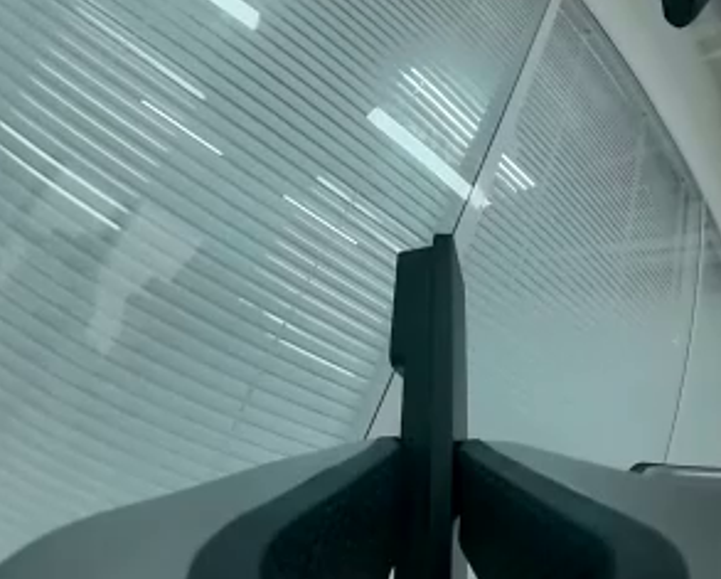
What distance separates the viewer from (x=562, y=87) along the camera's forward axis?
0.785 m

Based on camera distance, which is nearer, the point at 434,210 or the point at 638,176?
the point at 434,210

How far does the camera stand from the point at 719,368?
1.272m

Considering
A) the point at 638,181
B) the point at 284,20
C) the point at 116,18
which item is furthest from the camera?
the point at 638,181

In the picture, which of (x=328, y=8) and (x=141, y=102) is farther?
(x=328, y=8)

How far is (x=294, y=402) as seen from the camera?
51.9cm

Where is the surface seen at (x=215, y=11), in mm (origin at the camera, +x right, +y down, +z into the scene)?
(-228, -403, 459)

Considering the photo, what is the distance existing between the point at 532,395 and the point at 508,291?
9.00 inches

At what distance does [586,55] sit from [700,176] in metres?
0.942

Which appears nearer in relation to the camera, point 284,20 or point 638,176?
point 284,20

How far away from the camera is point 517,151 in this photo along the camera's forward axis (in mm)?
701

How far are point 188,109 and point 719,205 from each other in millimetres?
2245

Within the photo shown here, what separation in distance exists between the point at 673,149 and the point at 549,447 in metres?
1.262

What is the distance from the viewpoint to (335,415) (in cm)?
54.3

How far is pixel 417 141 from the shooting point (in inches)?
23.54

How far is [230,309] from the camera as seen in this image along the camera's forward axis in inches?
19.19

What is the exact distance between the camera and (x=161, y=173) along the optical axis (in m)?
0.448

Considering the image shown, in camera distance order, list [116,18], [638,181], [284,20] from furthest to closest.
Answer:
1. [638,181]
2. [284,20]
3. [116,18]

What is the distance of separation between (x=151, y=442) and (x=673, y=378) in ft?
4.732

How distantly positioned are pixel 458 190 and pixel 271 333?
399 millimetres

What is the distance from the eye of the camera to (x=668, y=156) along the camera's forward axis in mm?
1068

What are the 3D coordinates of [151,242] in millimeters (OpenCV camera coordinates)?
(-265, -56, 447)

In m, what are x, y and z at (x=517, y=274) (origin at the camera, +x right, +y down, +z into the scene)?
(0.310, -0.027, 0.689)
